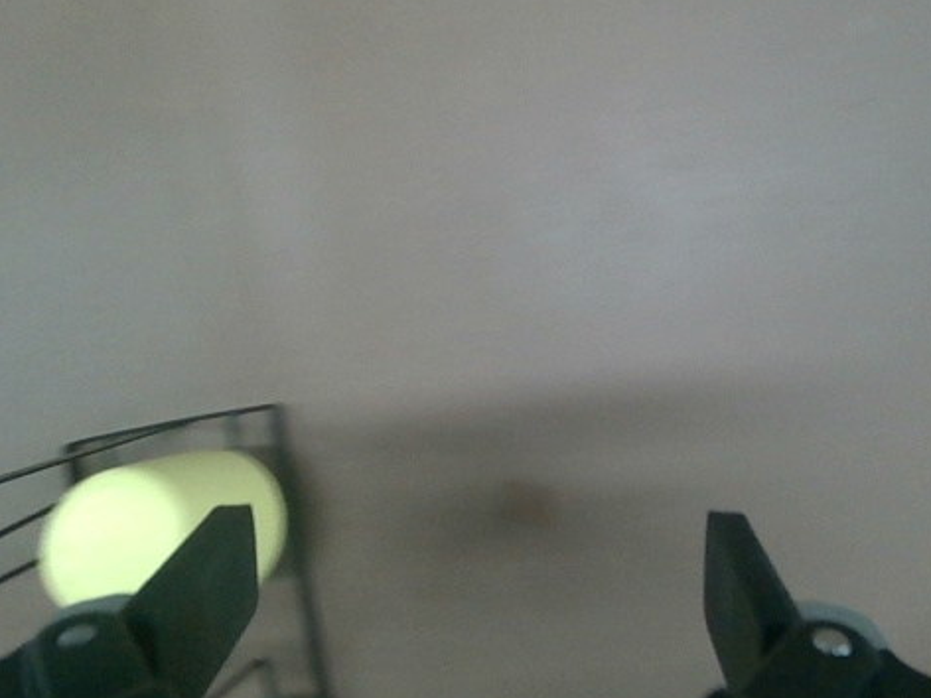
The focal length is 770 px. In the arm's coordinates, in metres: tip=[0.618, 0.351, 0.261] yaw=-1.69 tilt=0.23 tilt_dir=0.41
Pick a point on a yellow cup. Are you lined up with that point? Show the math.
Yellow cup: at (129, 527)
Where the gripper would land: (571, 395)
Error right in the image ≈ -0.170 m
Error up in the image ≈ -0.038 m
Image right, in the arm's axes = (cos(yaw), sin(yaw)) = (cos(-1.69), sin(-1.69)) = (-0.119, -0.993)
Image up, in the arm's axes = (-sin(yaw), cos(yaw)) = (0.993, -0.119)
Move = error right × image right + error up × image up = -0.170 × (-0.119, -0.993) + (-0.038) × (0.993, -0.119) = (-0.018, 0.173) m
Target = tip + move = (0.618, 0.351) + (-0.018, 0.173) = (0.600, 0.524) m
Distance to move = √((-0.018)² + 0.173²) = 0.174 m
Lined up (within 0.02 m)? 0.174 ≥ 0.02, so no
